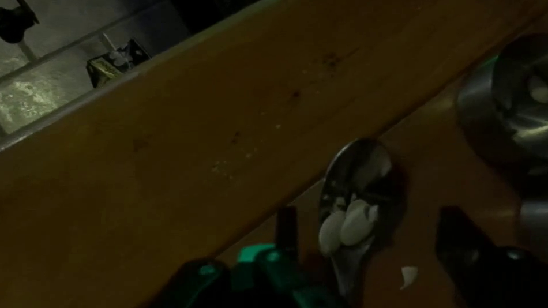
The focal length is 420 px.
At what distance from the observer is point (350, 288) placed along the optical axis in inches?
7.23

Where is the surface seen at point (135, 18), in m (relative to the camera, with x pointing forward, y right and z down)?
(1.056, -0.333, -0.324)

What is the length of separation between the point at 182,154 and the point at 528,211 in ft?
0.57

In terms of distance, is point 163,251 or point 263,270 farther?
point 163,251

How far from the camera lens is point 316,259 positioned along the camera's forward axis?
183 millimetres

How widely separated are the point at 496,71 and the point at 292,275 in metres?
0.16

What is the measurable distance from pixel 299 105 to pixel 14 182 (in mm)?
119

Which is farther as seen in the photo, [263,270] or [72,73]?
[72,73]

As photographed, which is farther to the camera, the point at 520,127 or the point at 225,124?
the point at 520,127

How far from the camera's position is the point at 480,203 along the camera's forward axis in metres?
0.21

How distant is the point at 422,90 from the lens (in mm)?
213

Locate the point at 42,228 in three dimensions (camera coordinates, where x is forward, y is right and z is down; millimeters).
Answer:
(163, -87, 29)

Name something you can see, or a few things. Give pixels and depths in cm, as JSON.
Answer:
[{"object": "silver spoon", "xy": [362, 183], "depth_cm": 19.3}]

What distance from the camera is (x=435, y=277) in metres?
0.19

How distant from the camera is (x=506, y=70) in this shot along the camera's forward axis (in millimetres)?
213

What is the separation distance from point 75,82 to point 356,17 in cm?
92.3

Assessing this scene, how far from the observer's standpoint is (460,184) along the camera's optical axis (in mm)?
207

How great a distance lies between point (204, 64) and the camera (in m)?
0.19
